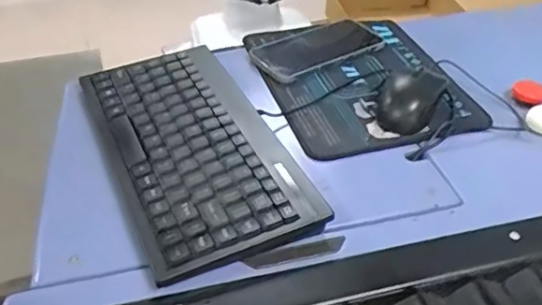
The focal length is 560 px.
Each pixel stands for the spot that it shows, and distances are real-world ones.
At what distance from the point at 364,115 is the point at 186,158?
202 mm

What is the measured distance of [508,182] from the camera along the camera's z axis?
526 millimetres

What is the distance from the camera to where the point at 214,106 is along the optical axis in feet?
1.82

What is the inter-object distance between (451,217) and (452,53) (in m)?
0.32

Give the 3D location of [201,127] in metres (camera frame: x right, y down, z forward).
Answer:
(-0.065, -0.023, 0.530)

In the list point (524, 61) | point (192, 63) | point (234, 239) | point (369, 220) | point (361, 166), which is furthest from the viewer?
point (524, 61)

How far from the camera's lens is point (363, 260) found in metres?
0.45

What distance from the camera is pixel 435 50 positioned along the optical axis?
0.73m

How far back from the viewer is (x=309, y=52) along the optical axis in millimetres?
682

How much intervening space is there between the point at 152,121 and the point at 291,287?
21.7 centimetres

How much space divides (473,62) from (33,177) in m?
0.89

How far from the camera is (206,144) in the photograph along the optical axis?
514 mm

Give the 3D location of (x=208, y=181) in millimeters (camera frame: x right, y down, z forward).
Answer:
(-52, 25, 473)

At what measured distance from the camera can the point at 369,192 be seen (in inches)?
19.90

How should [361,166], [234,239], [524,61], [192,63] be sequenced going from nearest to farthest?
1. [234,239]
2. [361,166]
3. [192,63]
4. [524,61]

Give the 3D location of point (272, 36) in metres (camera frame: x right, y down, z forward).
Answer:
(0.002, -0.145, 0.703)

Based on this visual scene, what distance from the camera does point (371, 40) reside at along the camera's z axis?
2.284 ft

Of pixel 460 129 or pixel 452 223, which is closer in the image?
pixel 452 223

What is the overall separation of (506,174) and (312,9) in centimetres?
76.8

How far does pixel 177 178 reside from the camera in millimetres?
477

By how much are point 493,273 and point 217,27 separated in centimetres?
83.1

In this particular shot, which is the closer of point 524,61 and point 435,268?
point 435,268

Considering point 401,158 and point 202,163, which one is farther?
point 401,158
